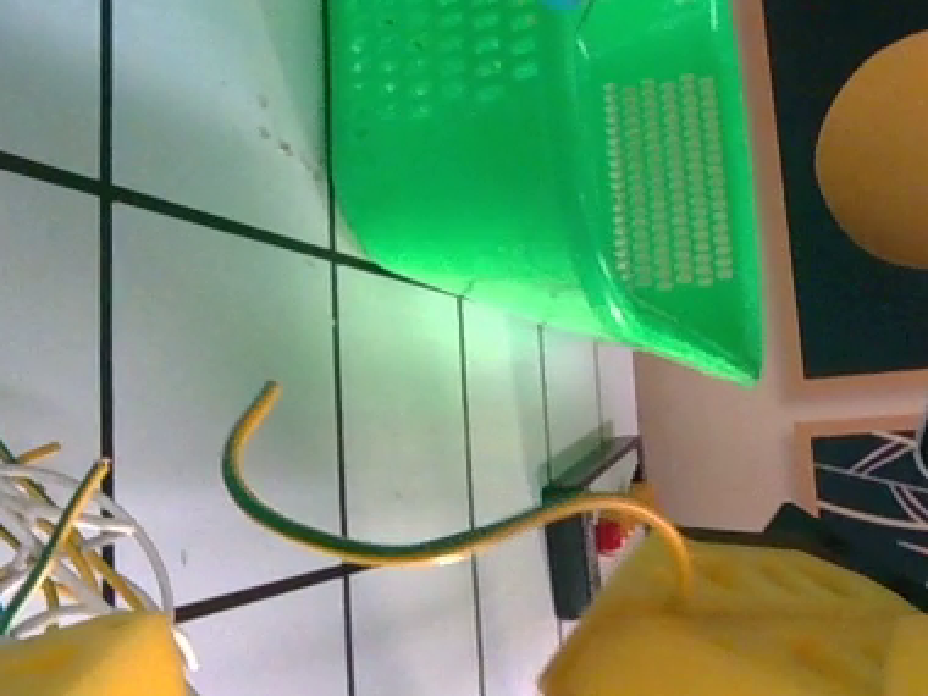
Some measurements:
> Is a small leftward camera yaw a good way to centre the white tiles at (213,306)?
Yes.
> From the camera's view, which side of the white tiles at (213,306), left or right, is nearer to the gripper?
Right.
